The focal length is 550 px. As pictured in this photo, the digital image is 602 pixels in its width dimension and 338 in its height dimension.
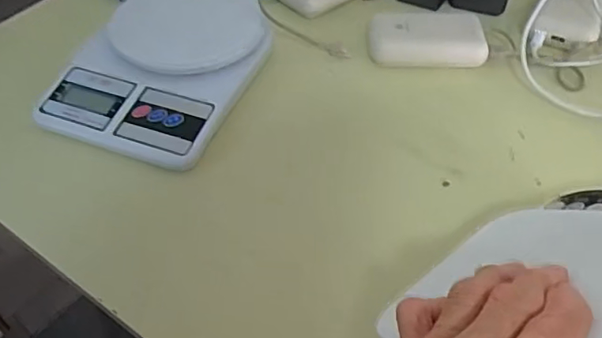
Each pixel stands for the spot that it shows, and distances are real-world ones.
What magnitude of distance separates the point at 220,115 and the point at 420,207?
180 mm

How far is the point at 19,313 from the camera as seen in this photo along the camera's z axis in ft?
3.671

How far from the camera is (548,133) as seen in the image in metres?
0.456

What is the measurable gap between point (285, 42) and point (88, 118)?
192 millimetres

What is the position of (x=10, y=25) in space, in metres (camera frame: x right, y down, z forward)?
(-0.346, -0.171, 0.646)

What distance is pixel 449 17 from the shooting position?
517 millimetres

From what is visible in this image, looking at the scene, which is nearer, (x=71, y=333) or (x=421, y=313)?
(x=421, y=313)

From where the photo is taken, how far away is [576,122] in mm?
468

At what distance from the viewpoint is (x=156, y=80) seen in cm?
48.4

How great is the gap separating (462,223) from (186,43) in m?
0.300

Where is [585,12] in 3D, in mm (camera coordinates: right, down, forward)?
(263, -146, 523)

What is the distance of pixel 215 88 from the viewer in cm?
47.3

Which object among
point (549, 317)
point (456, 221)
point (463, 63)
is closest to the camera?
point (549, 317)

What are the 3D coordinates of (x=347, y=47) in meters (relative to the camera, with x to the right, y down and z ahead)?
(0.044, -0.116, 0.530)

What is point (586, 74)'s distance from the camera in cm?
50.3

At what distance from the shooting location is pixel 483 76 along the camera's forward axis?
50.4 centimetres

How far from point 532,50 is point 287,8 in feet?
0.804

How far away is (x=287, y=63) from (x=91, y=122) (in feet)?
0.597

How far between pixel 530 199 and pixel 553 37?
19.4 centimetres

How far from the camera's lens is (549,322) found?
223 mm

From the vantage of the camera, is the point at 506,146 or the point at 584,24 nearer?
the point at 506,146

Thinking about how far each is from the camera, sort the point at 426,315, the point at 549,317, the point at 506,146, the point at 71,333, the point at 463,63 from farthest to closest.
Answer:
the point at 71,333 > the point at 463,63 > the point at 506,146 > the point at 426,315 > the point at 549,317
